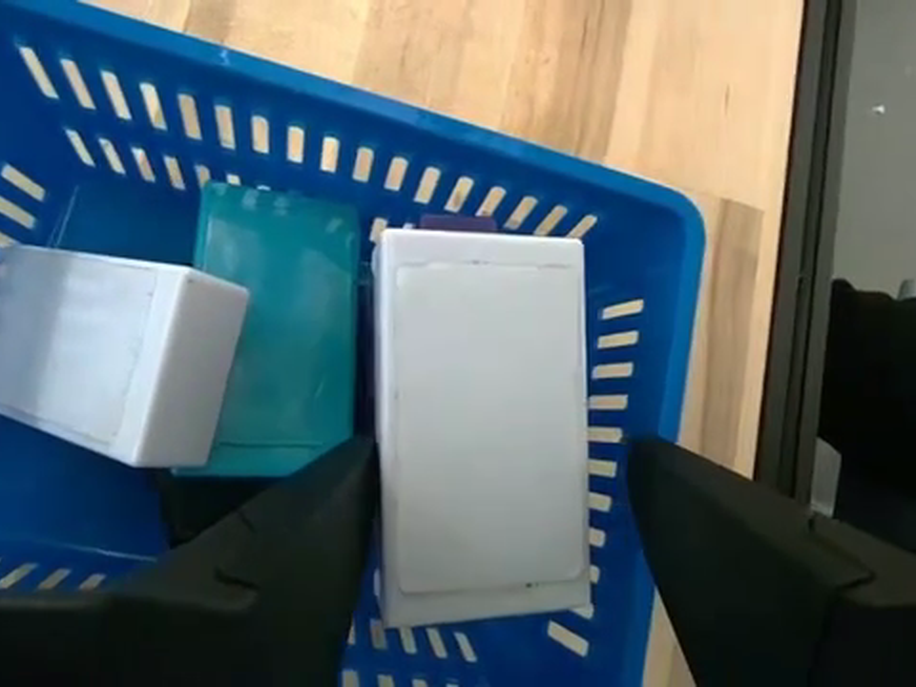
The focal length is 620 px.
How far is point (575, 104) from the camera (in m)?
0.191
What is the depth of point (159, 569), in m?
0.061
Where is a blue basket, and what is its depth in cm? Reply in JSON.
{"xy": [39, 117], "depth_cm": 12.9}
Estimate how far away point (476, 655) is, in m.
0.143
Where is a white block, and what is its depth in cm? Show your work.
Position in the image: (107, 333)
Opposite edges: (78, 443), (125, 260)
Apparent span = √((125 − 78)² + (443 − 260)²) = 189 px
True span ≈ 3.3 cm
Distance from the camera = focal length × true span / apparent span = 620 × 3.3 / 189 = 10.8 cm
